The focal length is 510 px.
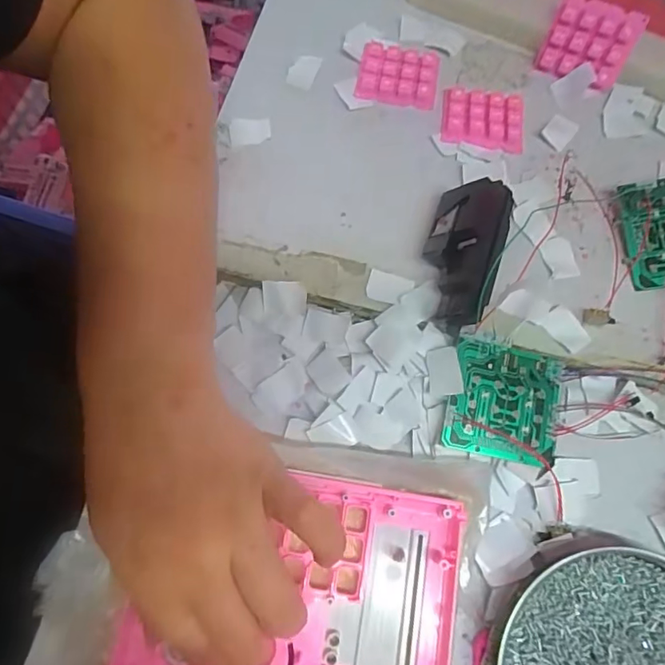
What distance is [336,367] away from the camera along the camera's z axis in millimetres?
325

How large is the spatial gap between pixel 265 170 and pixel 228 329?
0.120 metres

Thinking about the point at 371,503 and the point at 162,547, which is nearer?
the point at 162,547

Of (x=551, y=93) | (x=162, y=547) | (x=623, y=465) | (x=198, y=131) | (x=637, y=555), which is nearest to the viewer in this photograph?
(x=162, y=547)

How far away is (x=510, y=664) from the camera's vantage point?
27.2cm

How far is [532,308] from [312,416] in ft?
0.511

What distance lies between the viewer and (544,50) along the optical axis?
380 millimetres

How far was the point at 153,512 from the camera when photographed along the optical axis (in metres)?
0.211

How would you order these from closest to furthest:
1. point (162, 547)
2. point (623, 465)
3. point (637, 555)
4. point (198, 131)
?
point (162, 547)
point (198, 131)
point (637, 555)
point (623, 465)

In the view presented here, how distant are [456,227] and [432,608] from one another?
21.6 centimetres

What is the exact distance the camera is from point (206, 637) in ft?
0.712

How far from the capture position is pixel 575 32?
14.47 inches

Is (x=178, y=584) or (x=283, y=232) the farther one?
(x=283, y=232)

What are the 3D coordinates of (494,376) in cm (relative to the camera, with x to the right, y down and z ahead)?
(9.9, 2.7, 31.3)

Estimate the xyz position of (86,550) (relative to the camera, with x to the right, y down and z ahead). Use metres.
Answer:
(-0.134, 0.119, 0.279)

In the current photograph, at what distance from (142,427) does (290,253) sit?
0.162 m

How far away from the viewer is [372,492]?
0.897 ft

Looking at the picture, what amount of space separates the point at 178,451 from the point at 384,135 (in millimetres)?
269

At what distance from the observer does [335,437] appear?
313 mm

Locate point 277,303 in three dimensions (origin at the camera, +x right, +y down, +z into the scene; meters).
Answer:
(-0.036, -0.019, 0.338)

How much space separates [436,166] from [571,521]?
24.7cm

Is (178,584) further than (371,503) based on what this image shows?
No

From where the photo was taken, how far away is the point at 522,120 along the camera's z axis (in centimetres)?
37.0
